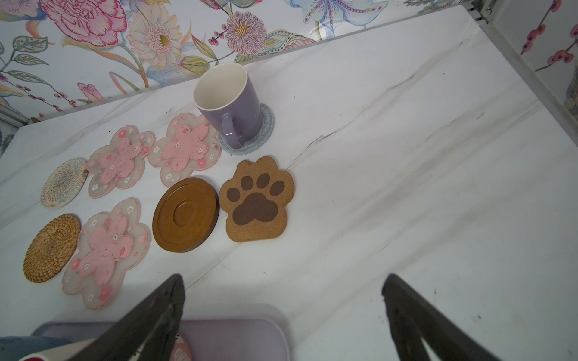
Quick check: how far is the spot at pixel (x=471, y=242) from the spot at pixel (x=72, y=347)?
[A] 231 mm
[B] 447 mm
B
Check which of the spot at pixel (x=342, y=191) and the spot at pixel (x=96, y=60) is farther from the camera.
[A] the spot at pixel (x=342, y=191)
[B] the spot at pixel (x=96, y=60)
B
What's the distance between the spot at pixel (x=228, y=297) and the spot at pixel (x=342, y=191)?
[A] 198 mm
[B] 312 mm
A
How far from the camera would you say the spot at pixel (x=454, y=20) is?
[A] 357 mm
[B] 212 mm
A
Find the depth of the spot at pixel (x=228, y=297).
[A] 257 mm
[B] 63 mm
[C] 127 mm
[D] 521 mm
A
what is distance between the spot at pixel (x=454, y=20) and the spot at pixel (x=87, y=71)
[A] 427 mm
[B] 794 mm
B
